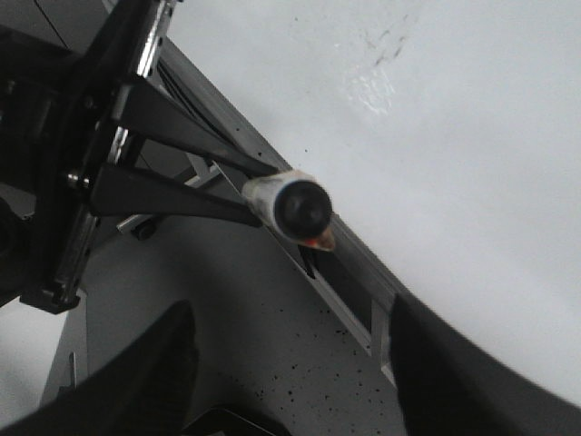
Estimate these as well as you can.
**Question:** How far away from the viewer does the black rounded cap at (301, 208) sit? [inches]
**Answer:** Around 4.9 inches.

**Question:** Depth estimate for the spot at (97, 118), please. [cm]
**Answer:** Estimated at 18.2 centimetres.

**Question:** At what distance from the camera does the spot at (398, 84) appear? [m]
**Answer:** The depth is 0.258 metres.

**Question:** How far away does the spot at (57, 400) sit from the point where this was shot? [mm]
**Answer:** Roughly 67 millimetres from the viewpoint.

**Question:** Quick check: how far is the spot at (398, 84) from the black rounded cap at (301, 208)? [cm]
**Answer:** approx 16.1 centimetres

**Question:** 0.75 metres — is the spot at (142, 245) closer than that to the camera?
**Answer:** no

